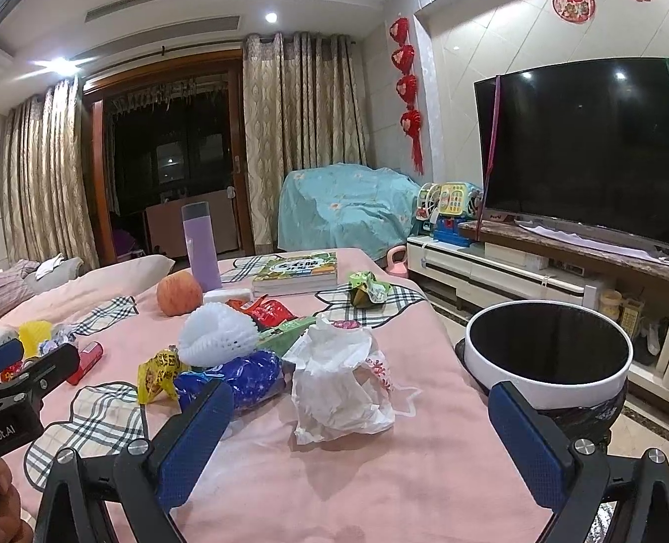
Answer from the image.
Prompt: What distance is the spot at pixel (125, 127) from the camera at, in m? Just the number.
Response: 2.83

Prompt: How far from the camera would you say the spot at pixel (167, 447) is, in m? Just the number.
Response: 0.06

Prompt: Would you say the spot at pixel (381, 57) lies more than 1 metre from where the camera is? Answer yes or no.
Response: yes

Prompt: distance from camera to the spot at pixel (382, 362), in m? Just the number.
Response: 0.24

